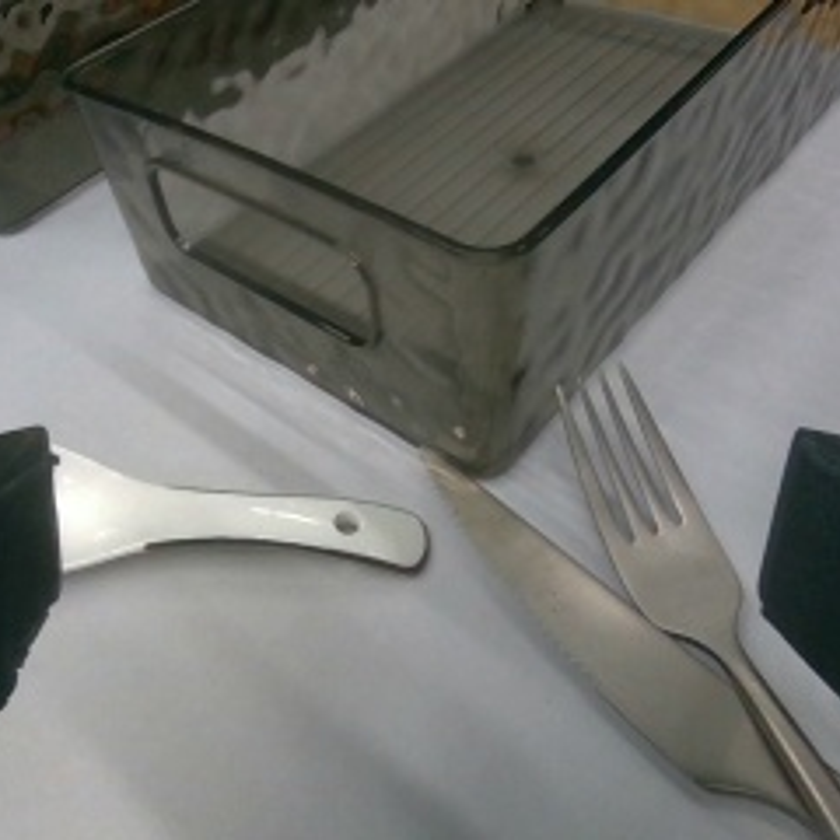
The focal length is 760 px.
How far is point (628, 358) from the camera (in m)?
0.221
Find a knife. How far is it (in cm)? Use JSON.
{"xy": [659, 687], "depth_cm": 15.8}
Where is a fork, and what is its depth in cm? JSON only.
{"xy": [670, 558], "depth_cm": 17.3}
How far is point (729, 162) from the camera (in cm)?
21.8
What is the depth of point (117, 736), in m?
0.171
